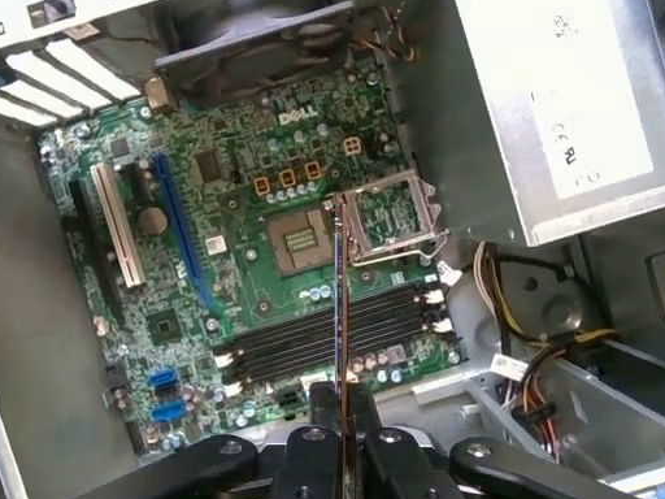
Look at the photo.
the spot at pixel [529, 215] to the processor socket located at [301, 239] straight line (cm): 17
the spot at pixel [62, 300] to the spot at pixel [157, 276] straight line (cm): 6
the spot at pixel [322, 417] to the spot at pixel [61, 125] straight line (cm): 31
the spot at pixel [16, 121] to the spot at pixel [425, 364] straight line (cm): 32
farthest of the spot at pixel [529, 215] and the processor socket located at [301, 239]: processor socket located at [301, 239]
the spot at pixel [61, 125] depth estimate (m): 0.35
